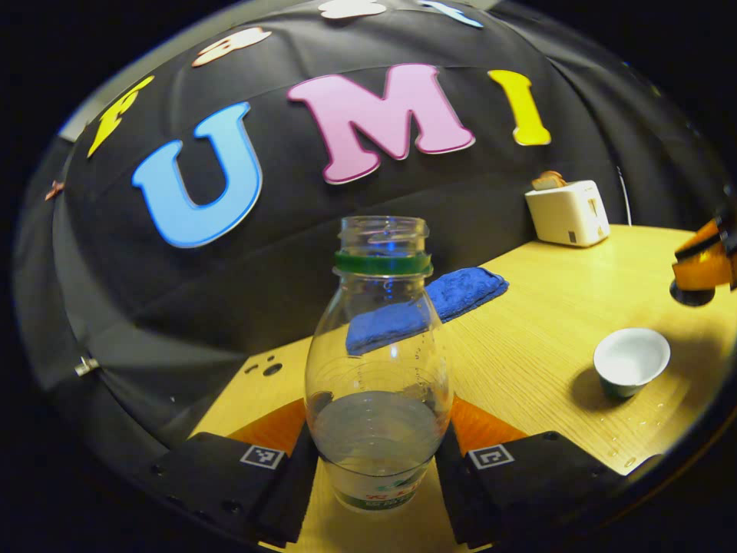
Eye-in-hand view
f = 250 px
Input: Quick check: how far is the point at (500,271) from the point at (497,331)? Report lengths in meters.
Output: Roughly 0.239 m
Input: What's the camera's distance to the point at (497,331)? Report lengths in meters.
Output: Roughly 0.317 m
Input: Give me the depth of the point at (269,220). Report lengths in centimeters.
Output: Roughly 43.3 cm
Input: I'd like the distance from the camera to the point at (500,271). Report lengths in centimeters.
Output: Roughly 49.9 cm
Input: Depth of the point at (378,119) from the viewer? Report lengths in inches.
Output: Roughly 15.1 in
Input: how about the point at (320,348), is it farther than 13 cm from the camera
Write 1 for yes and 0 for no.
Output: 0
